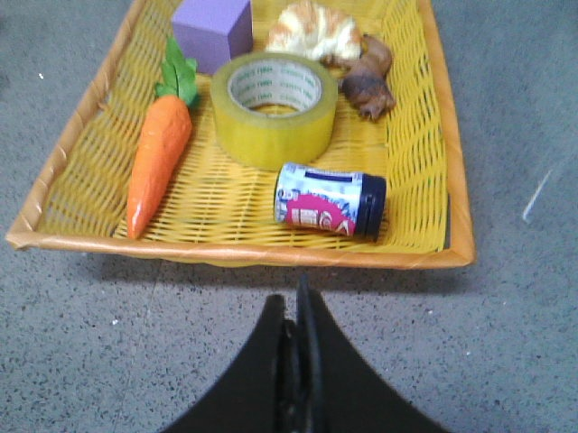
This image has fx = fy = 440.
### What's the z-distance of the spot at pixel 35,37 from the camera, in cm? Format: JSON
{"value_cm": 54.4}

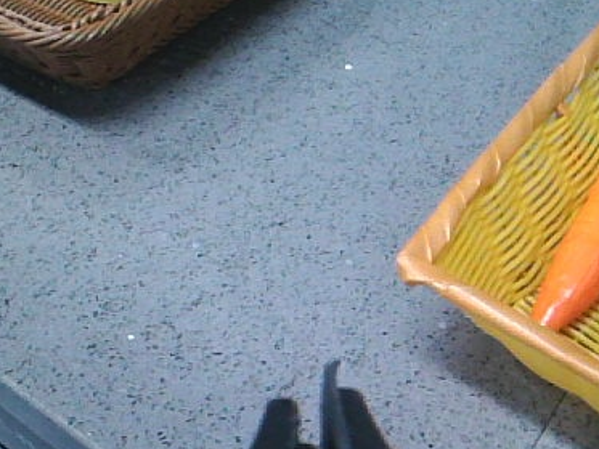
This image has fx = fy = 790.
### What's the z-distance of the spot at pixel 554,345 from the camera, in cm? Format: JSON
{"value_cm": 28.3}

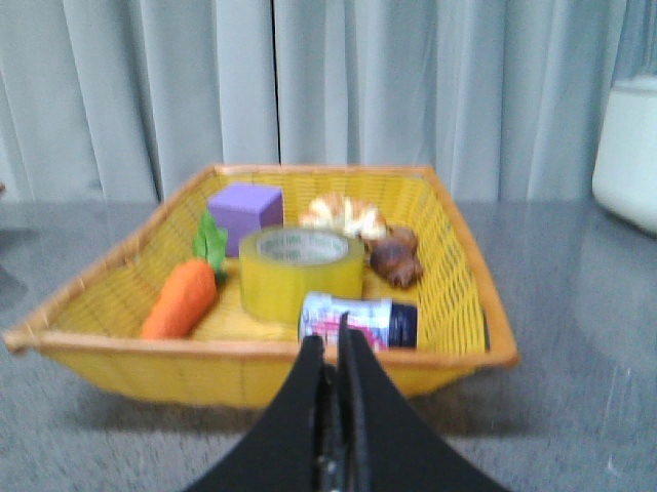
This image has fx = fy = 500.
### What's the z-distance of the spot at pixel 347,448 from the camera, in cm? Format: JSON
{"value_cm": 9.0}

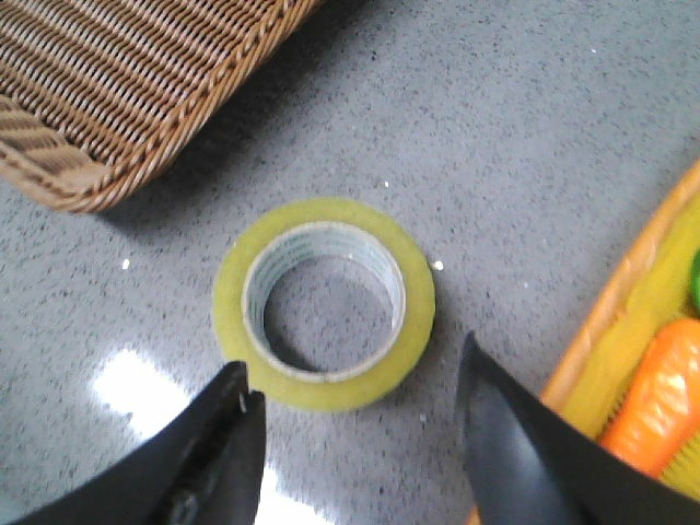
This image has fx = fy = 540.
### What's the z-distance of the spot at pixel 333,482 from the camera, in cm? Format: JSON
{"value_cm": 28.4}

